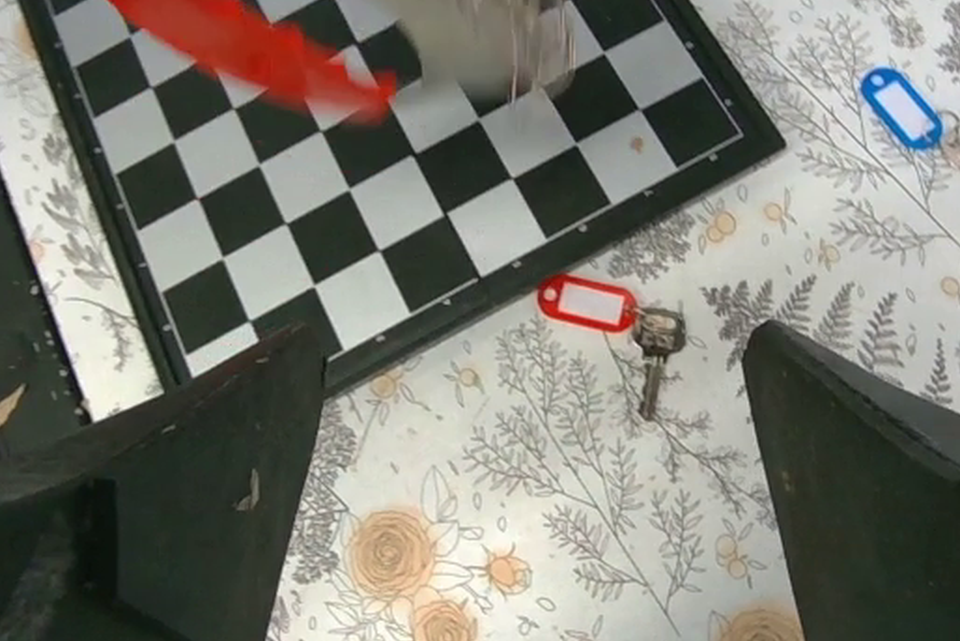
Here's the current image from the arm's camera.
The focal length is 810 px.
Prompt: Horizontally in the photo, is the path from the chessboard seen at (x=290, y=215) to the red plastic tag seen at (x=581, y=303) to the right or to the left?
Response: right

Prompt: I'm trying to figure out the layout here. Is the blue-tagged key seen at (x=912, y=118) on the left or the right of the red plastic tag seen at (x=581, y=303) in the photo?
Response: right

Prompt: To get the chessboard seen at (x=290, y=215) onto the blue-tagged key seen at (x=912, y=118), is the required image direction down or up?
Response: up

Prompt: To reach the blue-tagged key seen at (x=912, y=118), which vertical direction in the picture must the red plastic tag seen at (x=581, y=303) travel?
Response: up

